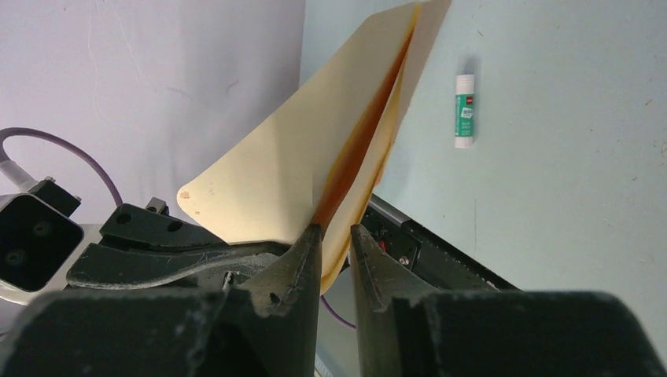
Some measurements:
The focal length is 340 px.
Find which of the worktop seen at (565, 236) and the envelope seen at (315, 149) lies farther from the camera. The worktop
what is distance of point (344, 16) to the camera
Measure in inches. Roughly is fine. 21 in
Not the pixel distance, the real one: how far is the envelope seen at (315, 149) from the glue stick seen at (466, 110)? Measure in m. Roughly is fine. 0.30 m
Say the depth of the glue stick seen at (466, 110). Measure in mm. 375 mm
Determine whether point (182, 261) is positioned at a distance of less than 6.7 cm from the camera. Nope
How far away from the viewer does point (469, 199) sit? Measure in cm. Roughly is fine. 41 cm
